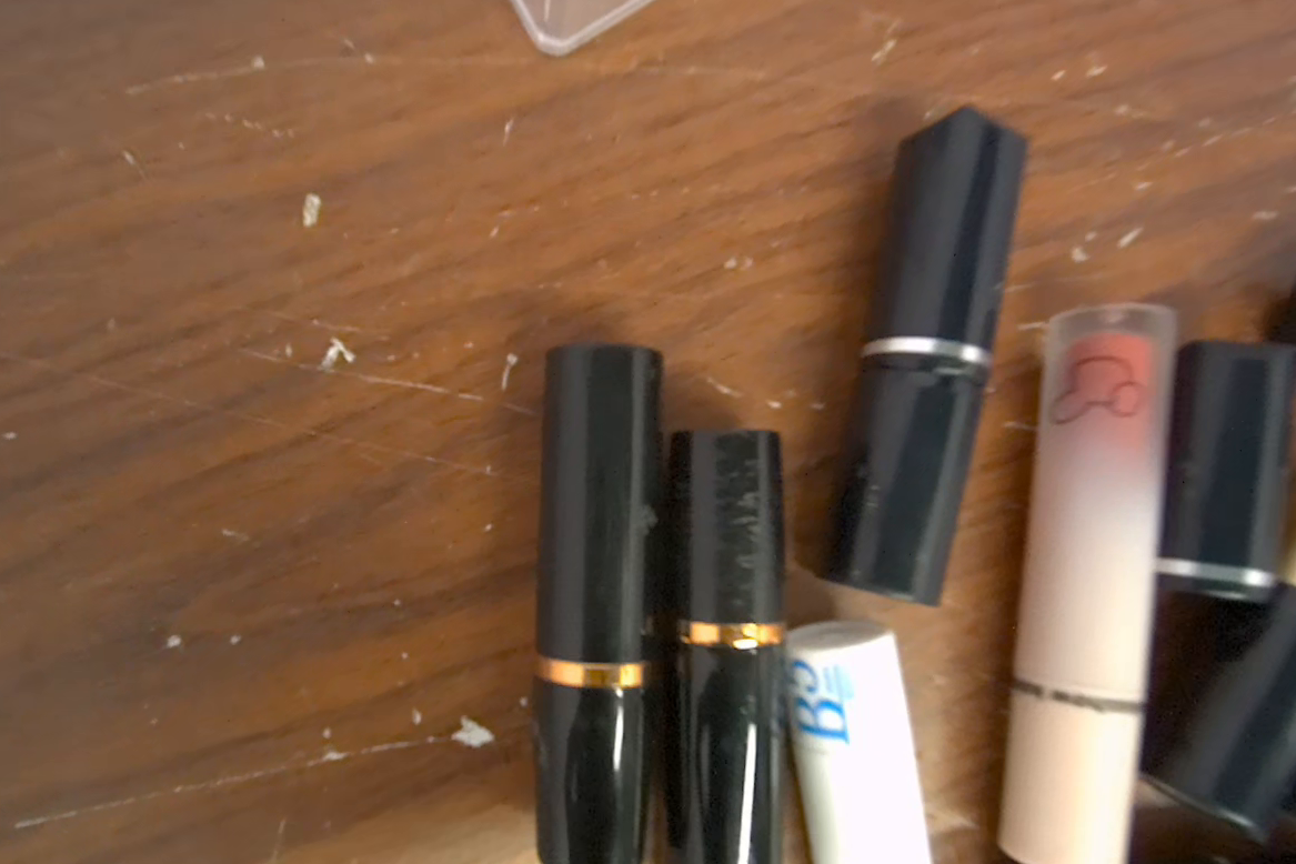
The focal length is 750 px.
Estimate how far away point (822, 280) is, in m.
0.141
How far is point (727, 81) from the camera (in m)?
0.139
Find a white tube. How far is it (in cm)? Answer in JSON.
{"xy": [864, 829], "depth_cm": 12.4}
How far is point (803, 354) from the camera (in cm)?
14.1
